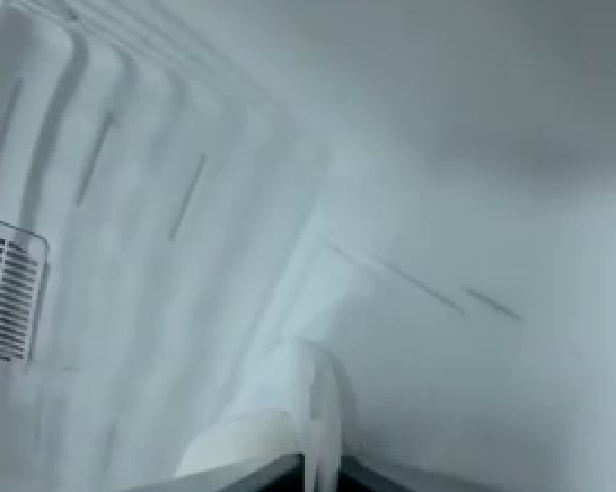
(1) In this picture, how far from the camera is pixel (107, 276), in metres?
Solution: 0.200 metres
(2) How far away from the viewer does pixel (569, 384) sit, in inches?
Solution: 2.3 inches
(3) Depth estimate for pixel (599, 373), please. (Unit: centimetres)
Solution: 5.5 centimetres
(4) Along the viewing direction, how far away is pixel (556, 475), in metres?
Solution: 0.053 metres
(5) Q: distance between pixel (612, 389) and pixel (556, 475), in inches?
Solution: 0.9 inches
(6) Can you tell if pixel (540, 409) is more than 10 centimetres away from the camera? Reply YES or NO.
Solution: NO
